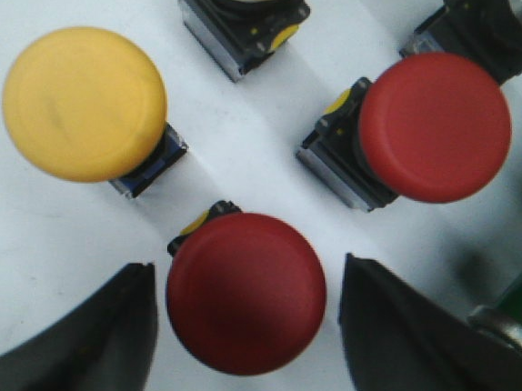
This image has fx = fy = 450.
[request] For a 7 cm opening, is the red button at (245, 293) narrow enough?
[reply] yes
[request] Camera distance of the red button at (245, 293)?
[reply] 10.5 cm
